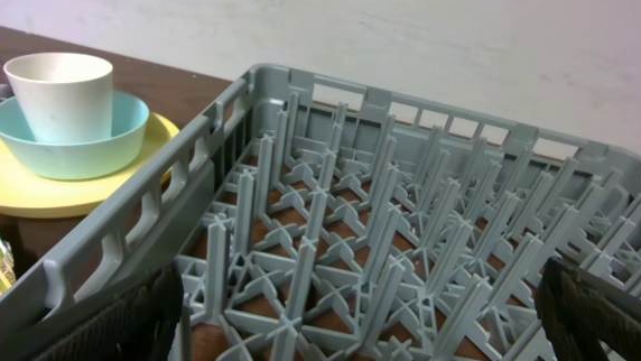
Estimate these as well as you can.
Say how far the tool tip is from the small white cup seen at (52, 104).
0.337 metres

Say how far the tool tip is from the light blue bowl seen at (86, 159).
0.315 metres

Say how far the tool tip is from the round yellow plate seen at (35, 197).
0.333 metres

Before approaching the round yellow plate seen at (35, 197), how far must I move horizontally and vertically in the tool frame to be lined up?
left 0.265 metres, then down 0.083 metres

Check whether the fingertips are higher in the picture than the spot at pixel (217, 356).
yes

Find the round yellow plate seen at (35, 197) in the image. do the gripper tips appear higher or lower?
lower

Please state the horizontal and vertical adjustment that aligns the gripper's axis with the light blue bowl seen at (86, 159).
left 0.230 metres, then down 0.059 metres

